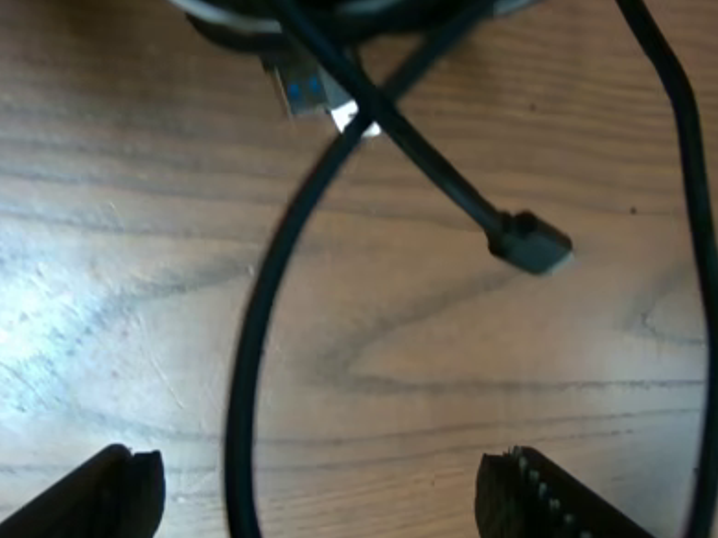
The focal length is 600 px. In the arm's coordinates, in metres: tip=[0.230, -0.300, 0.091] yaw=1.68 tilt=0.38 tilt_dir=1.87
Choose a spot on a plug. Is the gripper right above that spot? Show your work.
Plug: pixel (531, 244)
Going straight down, the gripper lands at: (197, 264)
Offset right in the picture ≈ 0.120 m
Offset up in the picture ≈ -0.005 m (measured parallel to the ground, though from here the point appears above the landing spot)
Picture right, in the arm's axes = (cos(yaw), sin(yaw)) = (cos(1.68), sin(1.68)) = (-0.109, 0.994)
Picture up, in the arm's axes = (-sin(yaw), cos(yaw)) = (-0.994, -0.109)
Move = offset right * picture right + offset up * picture up = 0.120 * (-0.109, 0.994) + (-0.005) * (-0.994, -0.109) = (-0.008, 0.120) m
New position = tip + move = (0.230, -0.300) + (-0.008, 0.120) = (0.222, -0.180) m
Length of the move = sqrt((-0.008)^2 + 0.120^2) = 0.120 m
Lined up (within 0.02 m)? 0.120 >= 0.02, so no
